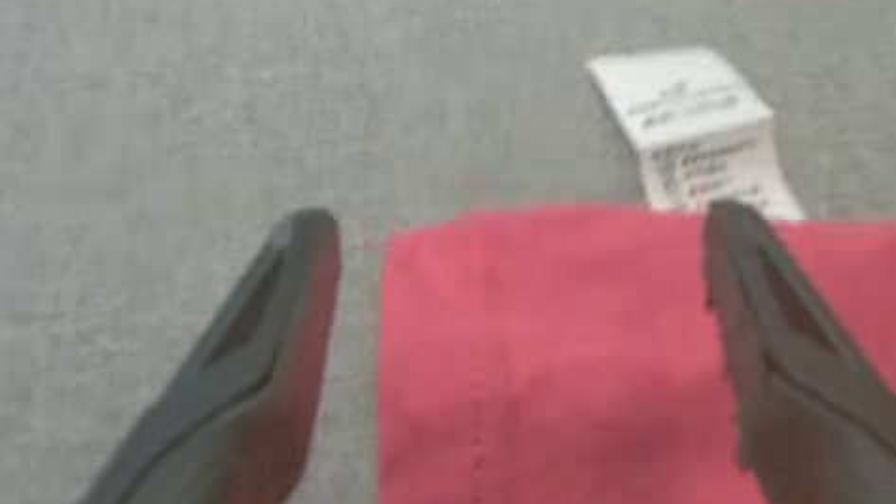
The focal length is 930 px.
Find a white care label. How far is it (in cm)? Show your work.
Pixel: (696, 120)
Endpoints: (641, 164), (767, 106)
Span in pixels = √((767 − 641)² + (164 − 106)²) = 139 px
True span ≈ 2.6 cm
Depth = focal length × true span ÷ span in pixels = 930 × 2.6 ÷ 139 = 17.4 cm
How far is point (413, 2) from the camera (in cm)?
19.8
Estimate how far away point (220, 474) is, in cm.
7.2
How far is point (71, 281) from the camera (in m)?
0.148
